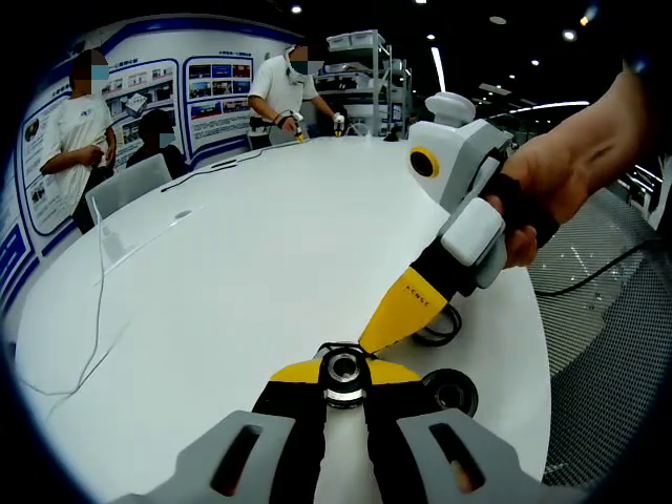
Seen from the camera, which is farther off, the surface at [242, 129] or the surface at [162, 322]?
The surface at [242, 129].
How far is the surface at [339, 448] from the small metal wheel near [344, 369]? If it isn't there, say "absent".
5.3 cm.
